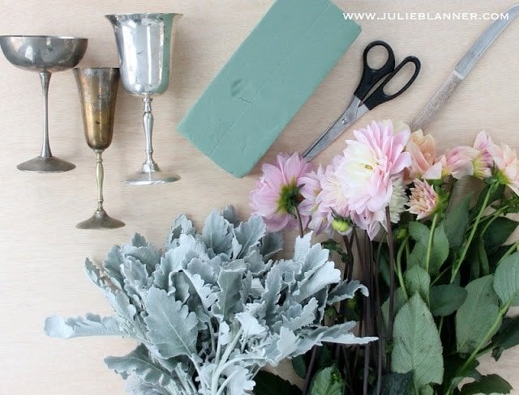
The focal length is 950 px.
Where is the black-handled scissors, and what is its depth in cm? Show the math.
Pixel: (365, 95)
Edge pixels: (308, 159), (408, 56)
Size in pixels = √((408 − 308)² + (159 − 56)²) = 144 px
Real size ≈ 17.6 cm
Distance = focal length × real size ÷ size in pixels = 950 × 17.6 ÷ 144 = 116.1 cm
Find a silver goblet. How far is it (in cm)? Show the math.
Pixel: (146, 73)
Edge pixels: (143, 14), (152, 183)
Size in pixels = √((152 − 143)² + (183 − 14)²) = 169 px
Real size ≈ 19.5 cm
Distance = focal length × real size ÷ size in pixels = 950 × 19.5 ÷ 169 = 109.6 cm
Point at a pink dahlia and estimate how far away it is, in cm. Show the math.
Pixel: (372, 171)
Edge pixels: (358, 225), (386, 121)
Size in pixels = √((386 − 358)² + (225 − 121)²) = 108 px
Real size ≈ 12.1 cm
Distance = focal length × real size ÷ size in pixels = 950 × 12.1 ÷ 108 = 106.4 cm
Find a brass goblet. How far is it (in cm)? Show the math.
Pixel: (98, 129)
Edge pixels: (96, 69), (101, 227)
Size in pixels = √((101 − 96)² + (227 − 69)²) = 158 px
Real size ≈ 18.8 cm
Distance = focal length × real size ÷ size in pixels = 950 × 18.8 ÷ 158 = 113.0 cm
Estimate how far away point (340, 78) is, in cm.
116.6
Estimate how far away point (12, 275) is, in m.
1.201
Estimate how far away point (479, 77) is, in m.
1.170
